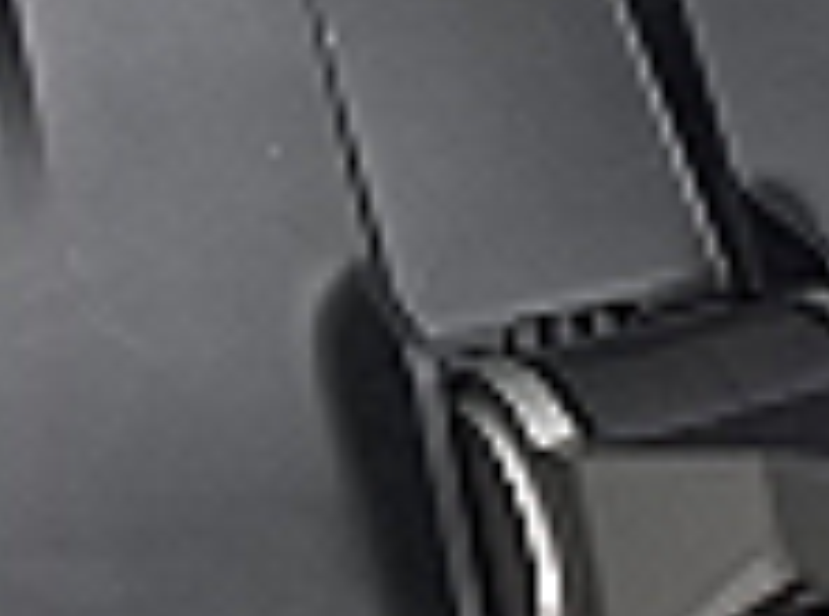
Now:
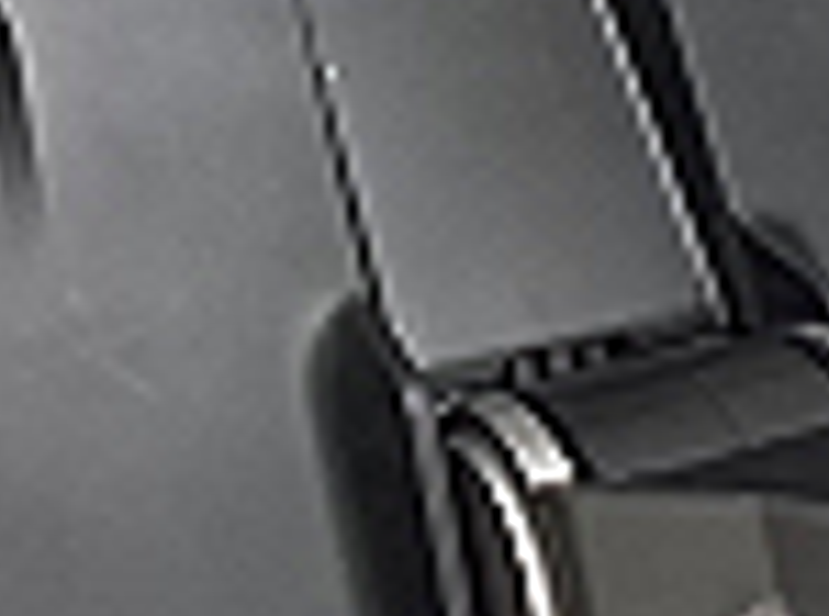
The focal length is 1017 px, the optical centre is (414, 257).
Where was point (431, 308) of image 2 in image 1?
[432, 272]
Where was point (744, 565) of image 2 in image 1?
[748, 521]
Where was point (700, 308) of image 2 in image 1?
[703, 273]
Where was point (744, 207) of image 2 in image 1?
[746, 168]
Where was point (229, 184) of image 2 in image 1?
[232, 149]
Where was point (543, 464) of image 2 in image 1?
[548, 425]
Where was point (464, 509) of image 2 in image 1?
[469, 471]
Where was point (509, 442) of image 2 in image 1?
[514, 403]
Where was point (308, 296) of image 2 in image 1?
[311, 263]
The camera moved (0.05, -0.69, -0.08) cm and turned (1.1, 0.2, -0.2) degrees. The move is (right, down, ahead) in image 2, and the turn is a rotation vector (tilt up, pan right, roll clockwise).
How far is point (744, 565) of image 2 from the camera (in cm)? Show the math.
Same point in image 1: (748, 521)
Lens distortion: small
Corrected for the turn = (748, 521) rotated by (-1.1, -0.2, 0.2) degrees = (745, 543)
Parallax in y = 543 - 565 = -22 px
Pixels from centre = 543 - 257 = 286 px
Depth = (focal length × move down - pixels from centre × move ahead) / parallax = (1017 × (-0.69) - 286 × (-0.08)) / (-22) = (-701.73 - (-22.88)) / (-22) = -678.85 / (-22) = 30.9 cm
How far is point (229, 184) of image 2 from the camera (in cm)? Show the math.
Same point in image 1: (232, 149)
Lens distortion: small
Corrected for the turn = (232, 149) rotated by (-1.1, -0.2, 0.2) degrees = (229, 168)
Parallax in y = 168 - 184 = -16 px
Pixels from centre = 168 - 257 = -89 px
Depth = (focal length × move down - pixels from centre × move ahead) / parallax = (1017 × (-0.69) - (-89) × (-0.08)) / (-16) = (-701.73 - 7.12) / (-16) = -708.85 / (-16) = 44.3 cm
